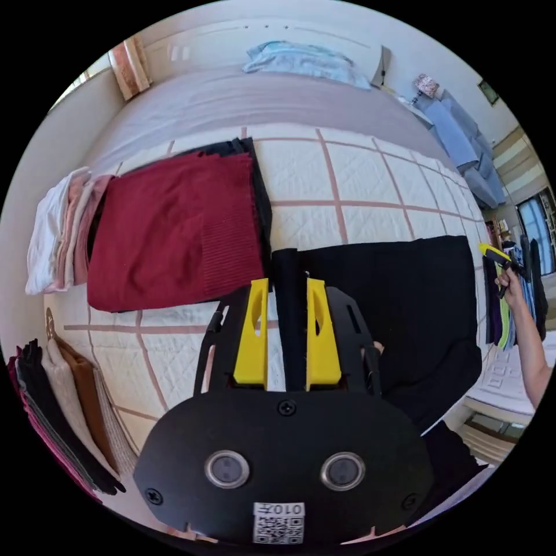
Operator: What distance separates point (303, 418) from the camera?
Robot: That's 0.043 m.
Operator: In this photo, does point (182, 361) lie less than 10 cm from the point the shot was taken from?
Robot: No.
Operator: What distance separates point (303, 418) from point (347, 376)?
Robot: Close to 0.029 m.
